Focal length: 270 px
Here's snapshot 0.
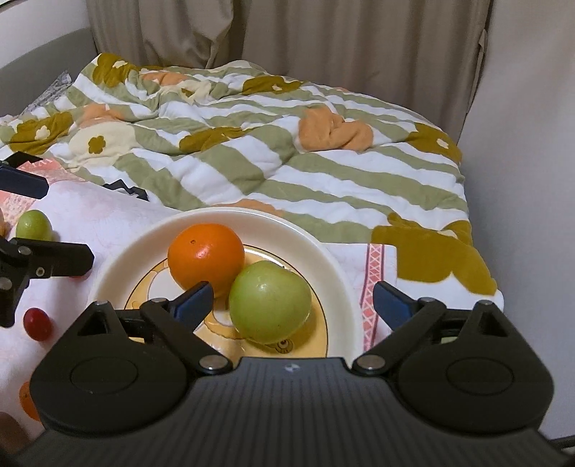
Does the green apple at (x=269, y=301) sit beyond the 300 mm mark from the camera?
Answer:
nope
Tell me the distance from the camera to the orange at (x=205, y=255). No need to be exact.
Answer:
The scene depth at the orange at (x=205, y=255) is 177 mm.
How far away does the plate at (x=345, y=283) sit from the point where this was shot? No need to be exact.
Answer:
The plate at (x=345, y=283) lies at roughly 188 mm from the camera.
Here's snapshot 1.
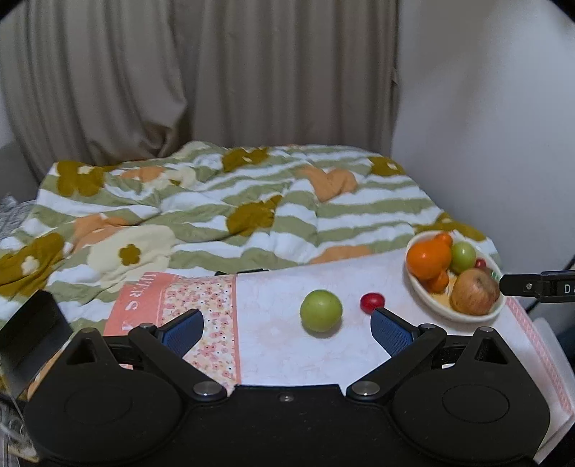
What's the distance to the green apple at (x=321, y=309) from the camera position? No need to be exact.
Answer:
The green apple at (x=321, y=309) has a depth from the camera of 316 mm.
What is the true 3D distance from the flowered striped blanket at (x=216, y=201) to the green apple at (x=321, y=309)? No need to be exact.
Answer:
Straight-line distance, the flowered striped blanket at (x=216, y=201) to the green apple at (x=321, y=309): 667 mm.
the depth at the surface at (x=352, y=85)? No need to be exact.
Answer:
Relative to the camera, the surface at (x=352, y=85) sits at a depth of 1232 mm.
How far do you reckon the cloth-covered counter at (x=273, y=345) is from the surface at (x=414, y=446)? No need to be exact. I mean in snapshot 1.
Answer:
The estimated distance from the surface at (x=414, y=446) to the cloth-covered counter at (x=273, y=345) is 297 mm.
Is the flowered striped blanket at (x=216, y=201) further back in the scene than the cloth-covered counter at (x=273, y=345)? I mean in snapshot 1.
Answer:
yep
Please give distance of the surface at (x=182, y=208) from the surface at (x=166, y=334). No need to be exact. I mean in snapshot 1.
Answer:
The surface at (x=166, y=334) lies at a distance from the surface at (x=182, y=208) of about 829 mm.
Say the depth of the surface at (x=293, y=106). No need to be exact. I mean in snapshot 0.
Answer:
The surface at (x=293, y=106) is at a depth of 836 mm.
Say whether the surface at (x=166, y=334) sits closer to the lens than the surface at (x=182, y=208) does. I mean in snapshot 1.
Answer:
yep
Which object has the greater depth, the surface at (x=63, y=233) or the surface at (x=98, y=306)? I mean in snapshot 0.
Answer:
As for the surface at (x=63, y=233) and the surface at (x=98, y=306), the farther away is the surface at (x=63, y=233).
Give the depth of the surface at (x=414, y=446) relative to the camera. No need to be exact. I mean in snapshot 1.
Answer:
The surface at (x=414, y=446) is at a depth of 40 mm.
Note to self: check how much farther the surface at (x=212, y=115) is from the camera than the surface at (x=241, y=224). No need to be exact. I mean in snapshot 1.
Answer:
Taking the surface at (x=241, y=224) as the reference, the surface at (x=212, y=115) is farther away by 425 mm.
